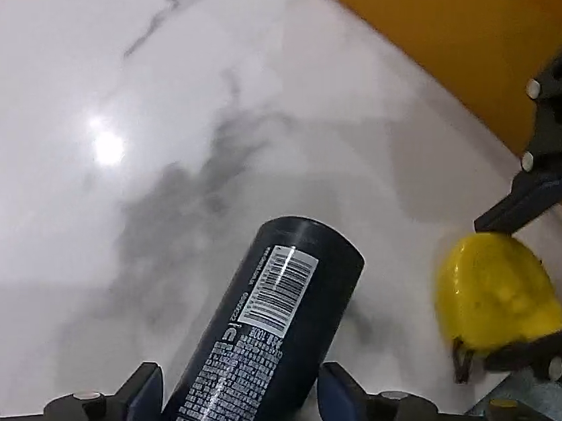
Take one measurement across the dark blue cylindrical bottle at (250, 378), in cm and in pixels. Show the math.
Real size ≈ 3.5 cm
Endpoints: (197, 349), (301, 407)
Apparent size = √((301 - 197)² + (407 - 349)²) = 119 px
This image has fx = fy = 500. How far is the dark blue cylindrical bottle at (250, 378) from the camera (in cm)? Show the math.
Distance = focal length · real size / apparent size = 500 · 3.5 / 119 = 14.7 cm
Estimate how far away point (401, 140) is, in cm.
23.4
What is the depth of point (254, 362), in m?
0.135
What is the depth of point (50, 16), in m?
0.264
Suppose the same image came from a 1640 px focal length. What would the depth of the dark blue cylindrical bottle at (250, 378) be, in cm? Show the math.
Distance = focal length · real size / apparent size = 1640 · 3.5 / 119 = 48.2 cm
